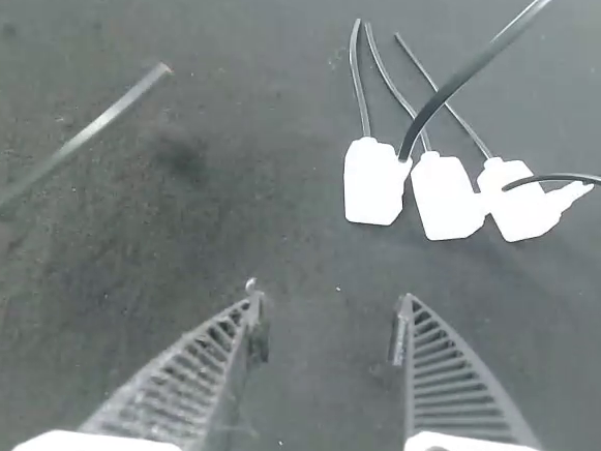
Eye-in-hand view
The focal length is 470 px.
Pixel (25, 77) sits 27.3 cm from the camera.
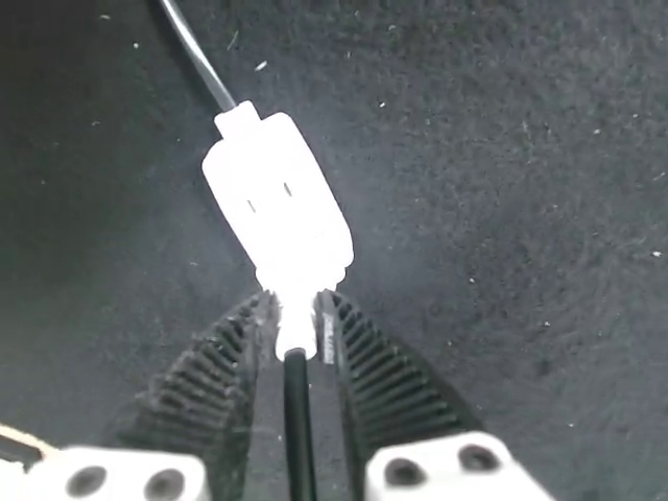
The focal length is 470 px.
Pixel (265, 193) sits 14.5 cm from the camera.
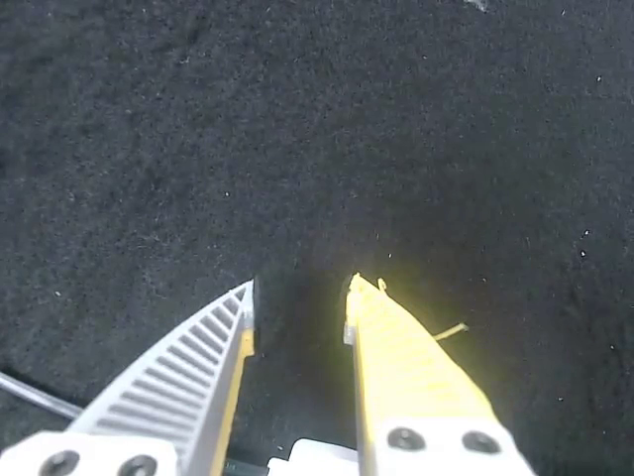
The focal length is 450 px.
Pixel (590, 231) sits 20.6 cm from the camera.
